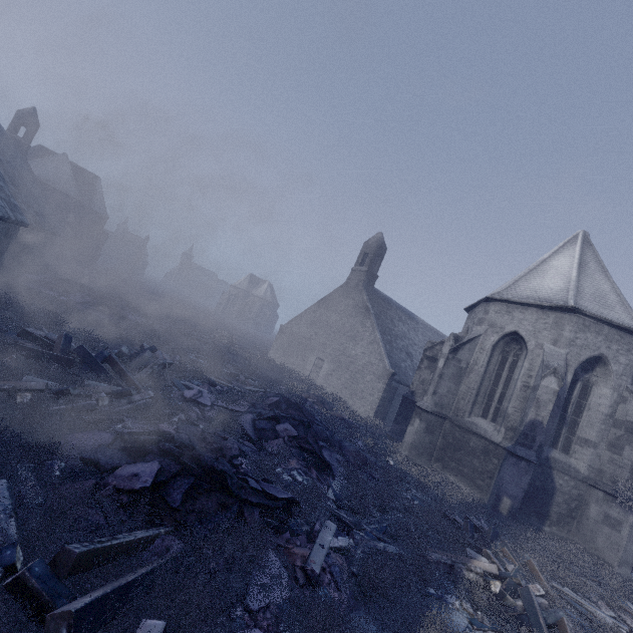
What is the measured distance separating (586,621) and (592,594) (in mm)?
2016

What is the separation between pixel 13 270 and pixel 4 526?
1609 cm

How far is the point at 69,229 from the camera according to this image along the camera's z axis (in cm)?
3881

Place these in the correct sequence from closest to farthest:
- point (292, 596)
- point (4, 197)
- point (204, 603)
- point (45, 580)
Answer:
point (45, 580), point (204, 603), point (292, 596), point (4, 197)

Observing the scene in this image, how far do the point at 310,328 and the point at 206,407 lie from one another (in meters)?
18.2

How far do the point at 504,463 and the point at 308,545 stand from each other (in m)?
8.30

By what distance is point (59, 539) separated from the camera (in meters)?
3.17

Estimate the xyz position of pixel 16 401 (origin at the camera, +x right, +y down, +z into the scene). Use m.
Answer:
(-4.61, 1.32, 4.93)

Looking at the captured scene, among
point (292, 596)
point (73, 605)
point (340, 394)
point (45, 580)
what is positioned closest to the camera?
point (73, 605)

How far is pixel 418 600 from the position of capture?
15.5ft

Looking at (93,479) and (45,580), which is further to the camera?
(93,479)

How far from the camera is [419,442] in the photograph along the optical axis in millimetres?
12529

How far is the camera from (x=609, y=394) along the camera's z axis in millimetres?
10856

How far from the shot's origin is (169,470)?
4.33 m

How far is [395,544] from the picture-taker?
233 inches

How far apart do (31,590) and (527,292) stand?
1501 centimetres

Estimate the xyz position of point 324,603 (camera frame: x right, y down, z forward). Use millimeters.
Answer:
(94, 3349, 3730)

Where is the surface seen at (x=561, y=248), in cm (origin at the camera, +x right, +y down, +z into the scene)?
(1064, -294, 1397)

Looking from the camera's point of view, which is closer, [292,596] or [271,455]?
[292,596]

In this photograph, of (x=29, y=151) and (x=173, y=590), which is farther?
(x=29, y=151)

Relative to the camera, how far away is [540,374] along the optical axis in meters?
10.7

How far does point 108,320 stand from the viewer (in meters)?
14.6

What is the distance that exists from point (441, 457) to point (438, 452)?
0.20 m
